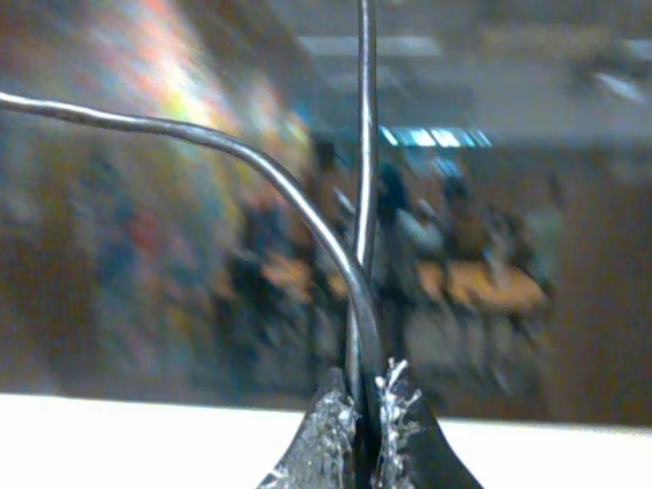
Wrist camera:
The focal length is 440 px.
Of the spot at pixel (125,179) and the spot at pixel (455,31), nearest the camera position is the spot at pixel (455,31).
Of the spot at pixel (156,25) and the spot at pixel (30,332), nearest the camera position is the spot at pixel (156,25).
The spot at pixel (575,370) lies at a distance from the spot at pixel (156,25) of about 87.2 cm.
The spot at pixel (247,226) has a depth from the camera of 74.8 cm.
